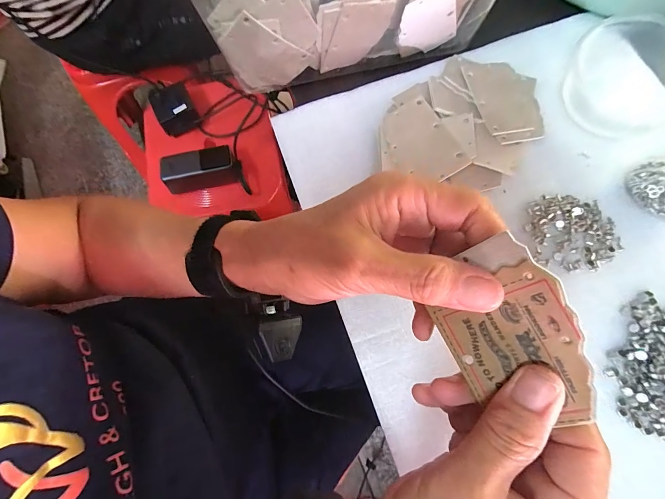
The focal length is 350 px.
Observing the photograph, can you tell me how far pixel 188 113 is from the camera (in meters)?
0.667

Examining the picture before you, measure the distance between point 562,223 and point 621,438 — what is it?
17.2cm

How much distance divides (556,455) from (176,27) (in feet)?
3.190

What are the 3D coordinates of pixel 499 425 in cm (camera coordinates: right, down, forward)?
(7.0, 7.4, 14.6)

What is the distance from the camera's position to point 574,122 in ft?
1.162

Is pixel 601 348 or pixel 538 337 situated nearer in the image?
pixel 538 337

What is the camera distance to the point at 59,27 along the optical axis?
2.212ft

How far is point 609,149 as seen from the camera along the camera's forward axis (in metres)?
0.341

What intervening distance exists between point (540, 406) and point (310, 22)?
12.83 inches

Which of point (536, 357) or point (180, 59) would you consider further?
point (180, 59)

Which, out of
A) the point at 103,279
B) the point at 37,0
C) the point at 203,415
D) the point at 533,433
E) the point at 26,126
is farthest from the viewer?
the point at 26,126

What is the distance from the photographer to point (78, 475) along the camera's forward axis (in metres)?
0.189

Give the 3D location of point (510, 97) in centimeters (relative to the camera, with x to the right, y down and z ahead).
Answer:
(16.6, -14.2, 33.9)

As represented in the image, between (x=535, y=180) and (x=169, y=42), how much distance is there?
83.2 cm

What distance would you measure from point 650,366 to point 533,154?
197 millimetres

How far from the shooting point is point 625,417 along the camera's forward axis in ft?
0.882

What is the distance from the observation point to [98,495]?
0.195 metres

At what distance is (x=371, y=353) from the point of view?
0.957 ft

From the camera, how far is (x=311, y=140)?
1.167 feet

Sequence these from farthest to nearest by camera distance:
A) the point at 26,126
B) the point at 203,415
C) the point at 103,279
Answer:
the point at 26,126 > the point at 203,415 > the point at 103,279

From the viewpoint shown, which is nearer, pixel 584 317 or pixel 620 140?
pixel 584 317

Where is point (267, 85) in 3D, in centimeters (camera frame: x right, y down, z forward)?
(-7.1, -17.7, 38.0)

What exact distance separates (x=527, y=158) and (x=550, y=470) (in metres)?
0.274
